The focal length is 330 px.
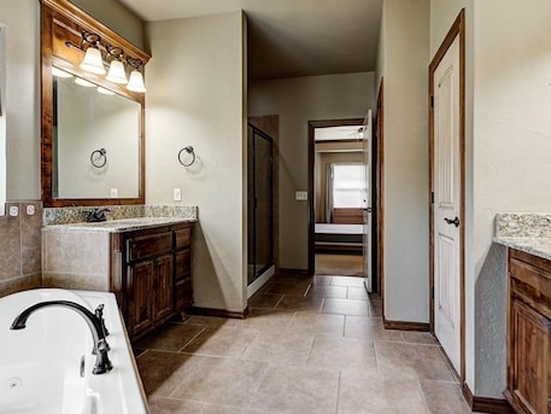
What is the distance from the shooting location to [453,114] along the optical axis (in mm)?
1969

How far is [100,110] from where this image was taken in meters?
2.76

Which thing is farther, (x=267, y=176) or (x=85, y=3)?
(x=267, y=176)

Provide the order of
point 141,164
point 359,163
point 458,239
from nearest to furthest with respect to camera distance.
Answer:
point 458,239
point 141,164
point 359,163

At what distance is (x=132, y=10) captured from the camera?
118 inches

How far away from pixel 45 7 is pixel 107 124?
34.0 inches

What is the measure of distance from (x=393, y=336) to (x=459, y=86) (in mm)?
1837

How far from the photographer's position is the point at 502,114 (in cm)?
158

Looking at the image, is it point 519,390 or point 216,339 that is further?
point 216,339

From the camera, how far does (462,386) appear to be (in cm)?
180

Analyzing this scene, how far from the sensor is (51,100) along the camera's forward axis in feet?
7.51

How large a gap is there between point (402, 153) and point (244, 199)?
1.42 m

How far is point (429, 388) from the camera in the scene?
6.04ft

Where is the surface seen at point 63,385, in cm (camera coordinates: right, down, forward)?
(-95, 80, 151)

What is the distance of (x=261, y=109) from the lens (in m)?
4.87

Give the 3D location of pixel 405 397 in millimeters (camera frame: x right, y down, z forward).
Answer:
(703, 1026, 1746)

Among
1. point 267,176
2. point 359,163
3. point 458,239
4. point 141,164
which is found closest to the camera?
point 458,239

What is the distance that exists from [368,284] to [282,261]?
4.66 ft

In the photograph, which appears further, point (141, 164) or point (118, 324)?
point (141, 164)

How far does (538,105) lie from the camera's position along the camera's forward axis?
5.05 feet

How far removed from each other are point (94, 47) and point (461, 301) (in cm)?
310

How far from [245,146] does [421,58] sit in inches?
64.5

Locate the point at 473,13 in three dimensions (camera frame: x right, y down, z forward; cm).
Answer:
(99, -96, 162)
